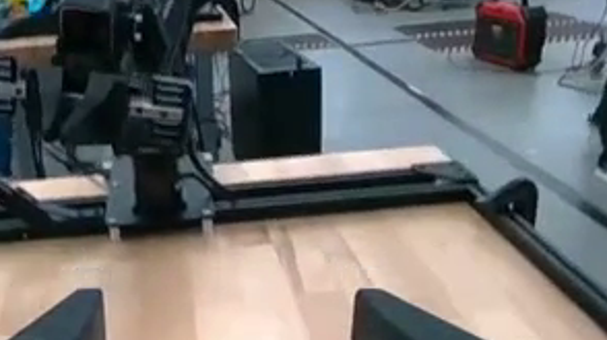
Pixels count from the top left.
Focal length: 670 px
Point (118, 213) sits 0.77 meters from the camera.
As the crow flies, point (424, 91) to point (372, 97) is 0.35 meters.
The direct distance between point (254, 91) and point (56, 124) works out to 2.02 meters.
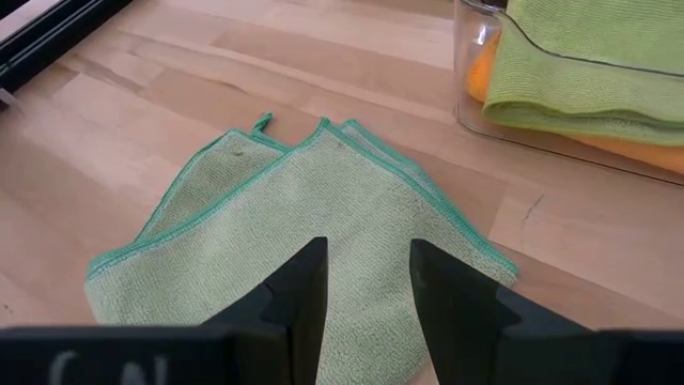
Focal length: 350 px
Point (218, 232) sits 0.25 meters from the camera.
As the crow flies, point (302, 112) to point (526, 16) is 0.19 meters.
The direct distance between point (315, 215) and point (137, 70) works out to 0.30 meters.
